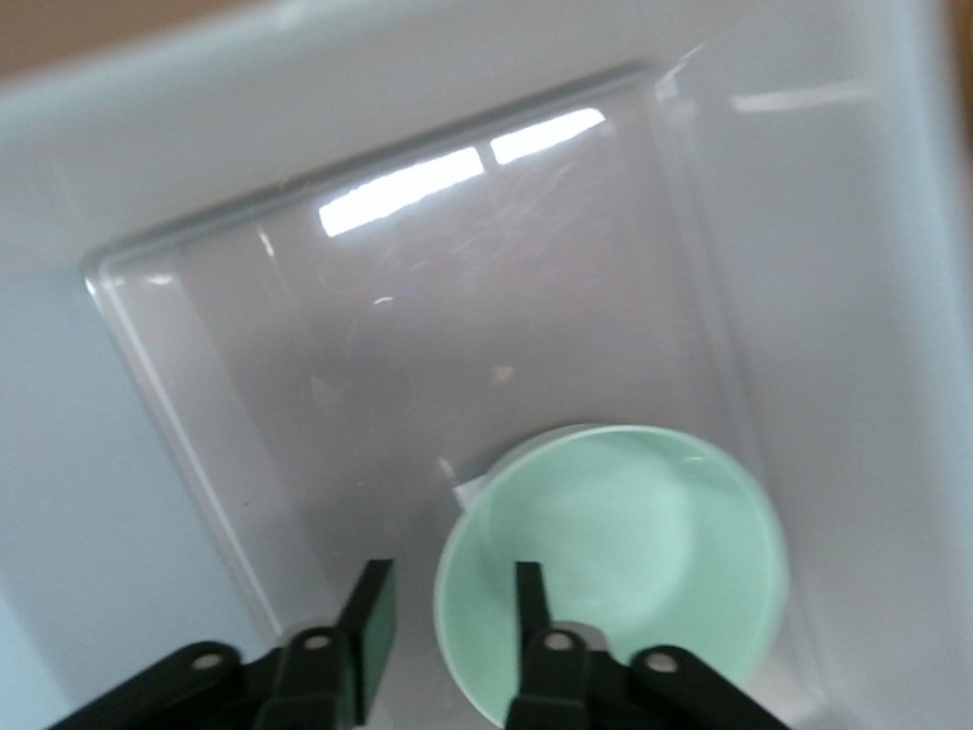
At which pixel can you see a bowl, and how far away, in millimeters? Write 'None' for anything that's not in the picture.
(639,548), 250 millimetres
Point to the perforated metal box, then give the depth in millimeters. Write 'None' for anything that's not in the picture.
None
